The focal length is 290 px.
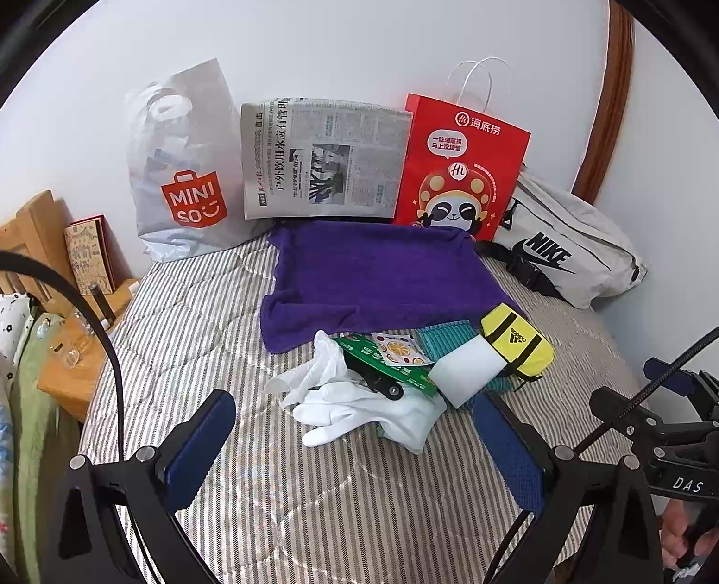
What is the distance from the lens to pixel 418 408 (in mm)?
271

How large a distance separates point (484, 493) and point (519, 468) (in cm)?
22.3

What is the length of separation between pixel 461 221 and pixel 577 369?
349 millimetres

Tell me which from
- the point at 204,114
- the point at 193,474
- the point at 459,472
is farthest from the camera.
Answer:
the point at 204,114

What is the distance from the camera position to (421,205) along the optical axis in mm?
497

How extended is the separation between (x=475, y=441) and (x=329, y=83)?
0.577 meters

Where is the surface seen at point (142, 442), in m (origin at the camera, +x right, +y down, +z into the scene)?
(-0.228, 0.153, 0.202)

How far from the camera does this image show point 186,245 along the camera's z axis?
40.8cm

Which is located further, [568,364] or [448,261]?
[448,261]

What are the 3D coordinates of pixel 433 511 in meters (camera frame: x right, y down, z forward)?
(0.070, 0.203, 0.200)

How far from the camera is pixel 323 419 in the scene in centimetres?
25.2

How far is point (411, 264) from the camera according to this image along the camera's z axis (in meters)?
0.473

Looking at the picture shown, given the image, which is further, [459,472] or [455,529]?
[459,472]

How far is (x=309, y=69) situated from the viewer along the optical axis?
0.379m

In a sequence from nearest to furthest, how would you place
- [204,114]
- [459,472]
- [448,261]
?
[459,472] → [204,114] → [448,261]

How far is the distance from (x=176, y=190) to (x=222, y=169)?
0.237 feet

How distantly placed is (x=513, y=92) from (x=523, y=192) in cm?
22.8

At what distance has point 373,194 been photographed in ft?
1.548

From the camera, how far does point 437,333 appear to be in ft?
1.134

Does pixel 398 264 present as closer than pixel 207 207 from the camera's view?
No

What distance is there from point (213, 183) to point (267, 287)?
0.172 meters

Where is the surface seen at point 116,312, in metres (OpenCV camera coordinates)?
(-0.593, 0.039, 0.507)

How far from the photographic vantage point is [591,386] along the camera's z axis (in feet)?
1.072
